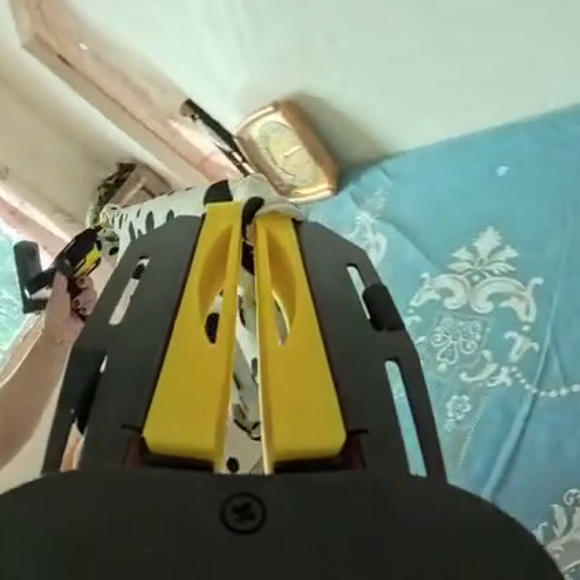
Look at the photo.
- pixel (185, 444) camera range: 6.3 cm
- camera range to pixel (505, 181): 65.6 cm
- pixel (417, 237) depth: 78.9 cm
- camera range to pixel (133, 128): 216.3 cm
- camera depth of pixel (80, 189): 299.5 cm
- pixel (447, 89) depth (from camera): 74.5 cm
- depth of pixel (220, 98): 125.7 cm
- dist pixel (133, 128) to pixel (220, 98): 122.2 cm
